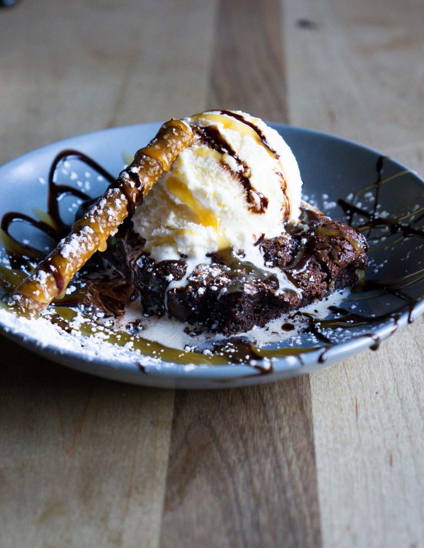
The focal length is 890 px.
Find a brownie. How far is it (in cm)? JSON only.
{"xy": [243, 282], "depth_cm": 34.1}
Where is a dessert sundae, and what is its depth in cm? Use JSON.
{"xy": [207, 229], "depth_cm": 35.8}
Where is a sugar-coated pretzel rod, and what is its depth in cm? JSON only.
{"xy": [102, 219], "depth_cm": 34.7}
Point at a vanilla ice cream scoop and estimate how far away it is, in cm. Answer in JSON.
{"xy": [222, 190], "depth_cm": 35.8}
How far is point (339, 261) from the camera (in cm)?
35.6
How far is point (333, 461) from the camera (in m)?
0.298
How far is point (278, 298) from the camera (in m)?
0.342
